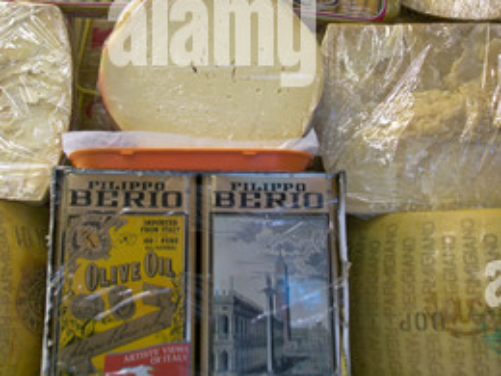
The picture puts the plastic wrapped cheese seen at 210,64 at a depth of 47 in.
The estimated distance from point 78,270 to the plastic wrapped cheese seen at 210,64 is 9 in.
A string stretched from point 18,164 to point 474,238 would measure 17 in.
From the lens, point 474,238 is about 44 in away.
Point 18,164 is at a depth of 46 in.
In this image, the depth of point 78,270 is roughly 42 in.
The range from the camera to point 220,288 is 43 in.
